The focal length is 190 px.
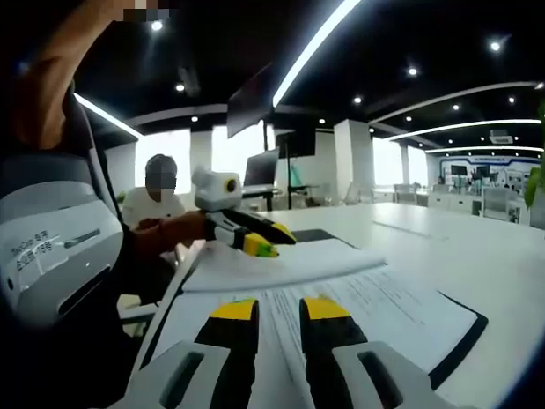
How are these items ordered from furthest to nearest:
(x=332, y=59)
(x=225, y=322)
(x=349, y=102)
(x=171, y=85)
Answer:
(x=349, y=102)
(x=171, y=85)
(x=332, y=59)
(x=225, y=322)

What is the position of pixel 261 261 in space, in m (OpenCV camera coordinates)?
(-0.021, 0.101, 0.322)

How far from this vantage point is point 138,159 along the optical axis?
410.9cm

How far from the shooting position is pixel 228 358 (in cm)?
4.9

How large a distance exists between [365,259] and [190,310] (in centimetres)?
27.5

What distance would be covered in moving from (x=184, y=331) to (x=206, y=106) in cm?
447.3

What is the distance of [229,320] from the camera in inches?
3.08

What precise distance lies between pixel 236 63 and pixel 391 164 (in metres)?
5.131

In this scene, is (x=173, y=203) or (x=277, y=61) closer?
(x=173, y=203)

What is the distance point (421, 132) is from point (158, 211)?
21.327 ft

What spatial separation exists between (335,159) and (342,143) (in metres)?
0.594

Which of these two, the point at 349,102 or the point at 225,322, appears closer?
the point at 225,322

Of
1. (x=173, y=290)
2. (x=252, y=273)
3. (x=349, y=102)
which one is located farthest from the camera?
(x=349, y=102)

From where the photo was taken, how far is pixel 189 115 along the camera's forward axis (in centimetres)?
393.9

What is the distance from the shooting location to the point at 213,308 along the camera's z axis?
179 millimetres

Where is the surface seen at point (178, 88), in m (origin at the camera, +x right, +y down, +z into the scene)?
(-1.581, -1.943, 2.379)

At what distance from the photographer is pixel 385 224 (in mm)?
544

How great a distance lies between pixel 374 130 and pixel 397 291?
607.7 cm

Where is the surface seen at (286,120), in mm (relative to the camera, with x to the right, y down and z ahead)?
(363, -2269, 4658)

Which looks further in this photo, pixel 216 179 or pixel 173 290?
pixel 216 179

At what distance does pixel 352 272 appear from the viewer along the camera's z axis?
0.247m

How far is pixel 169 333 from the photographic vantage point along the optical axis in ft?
0.411

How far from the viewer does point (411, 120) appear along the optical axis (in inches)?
148.42
